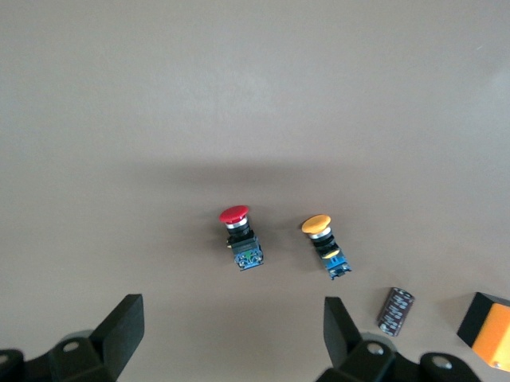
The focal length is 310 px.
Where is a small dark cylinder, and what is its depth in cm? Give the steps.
Position in the image: (395, 311)
Edge pixels: (384, 332), (404, 290)
Span in pixels = √((404 − 384)² + (332 − 290)²) = 47 px
True span ≈ 6.5 cm
Depth = focal length × true span ÷ span in pixels = 310 × 6.5 ÷ 47 = 42.9 cm
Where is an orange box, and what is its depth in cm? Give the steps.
Position in the image: (488, 328)
Edge pixels: (483, 294), (483, 360)
Span in pixels = 360 − 294 = 66 px
True span ≈ 8.7 cm
Depth = focal length × true span ÷ span in pixels = 310 × 8.7 ÷ 66 = 40.9 cm
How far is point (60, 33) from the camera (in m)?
0.357
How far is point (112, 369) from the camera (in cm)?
11.8
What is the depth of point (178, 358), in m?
0.445
